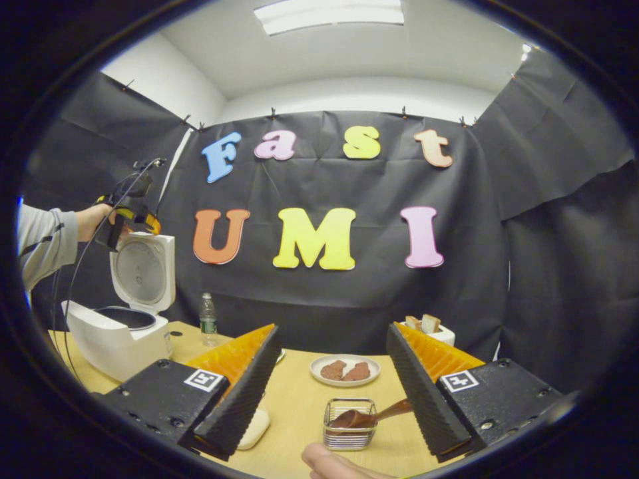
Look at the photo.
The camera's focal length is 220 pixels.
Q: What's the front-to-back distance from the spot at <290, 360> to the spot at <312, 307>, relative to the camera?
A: 25.6 cm.
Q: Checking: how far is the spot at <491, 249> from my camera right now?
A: 73.8 cm.
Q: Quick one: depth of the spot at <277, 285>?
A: 89.9 cm.
